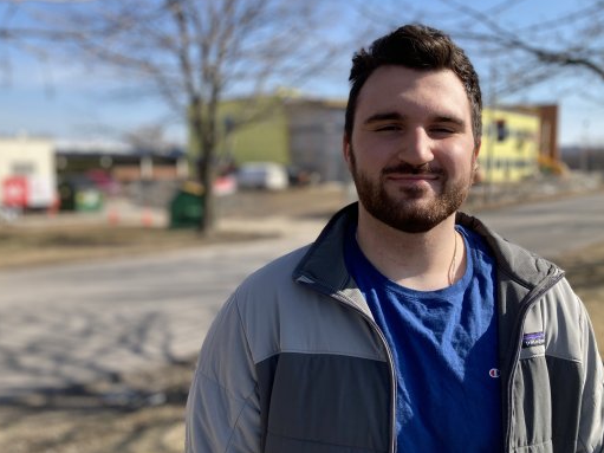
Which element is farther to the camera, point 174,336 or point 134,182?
point 134,182

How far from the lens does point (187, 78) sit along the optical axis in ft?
51.7

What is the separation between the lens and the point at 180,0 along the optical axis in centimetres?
373

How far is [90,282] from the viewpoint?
11635 mm

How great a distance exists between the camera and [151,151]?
18713 millimetres

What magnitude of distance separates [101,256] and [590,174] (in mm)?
11476

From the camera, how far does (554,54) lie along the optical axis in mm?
5446

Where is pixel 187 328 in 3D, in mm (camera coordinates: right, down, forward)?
(-1490, 1320, 7907)

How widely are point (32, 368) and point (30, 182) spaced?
23803 millimetres

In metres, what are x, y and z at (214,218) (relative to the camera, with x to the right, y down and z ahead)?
(-2.86, -0.27, 19.90)

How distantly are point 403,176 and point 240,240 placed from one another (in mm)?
16927

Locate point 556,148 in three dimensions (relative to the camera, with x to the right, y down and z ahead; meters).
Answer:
(2.98, -0.91, 7.21)

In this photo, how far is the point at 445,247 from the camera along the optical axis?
178 cm

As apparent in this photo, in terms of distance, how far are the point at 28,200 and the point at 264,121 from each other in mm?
15237

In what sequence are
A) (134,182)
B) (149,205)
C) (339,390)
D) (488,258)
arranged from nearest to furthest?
(339,390) < (488,258) < (149,205) < (134,182)

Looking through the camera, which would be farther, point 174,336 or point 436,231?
point 174,336

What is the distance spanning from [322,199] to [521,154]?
81.8ft

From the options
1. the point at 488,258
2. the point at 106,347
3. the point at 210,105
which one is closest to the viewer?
the point at 488,258

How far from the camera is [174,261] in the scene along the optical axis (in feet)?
46.9

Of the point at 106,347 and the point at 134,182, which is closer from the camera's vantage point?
the point at 106,347

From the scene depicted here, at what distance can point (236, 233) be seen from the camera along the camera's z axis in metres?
19.9

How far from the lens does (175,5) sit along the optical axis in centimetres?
354

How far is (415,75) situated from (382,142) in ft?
0.67
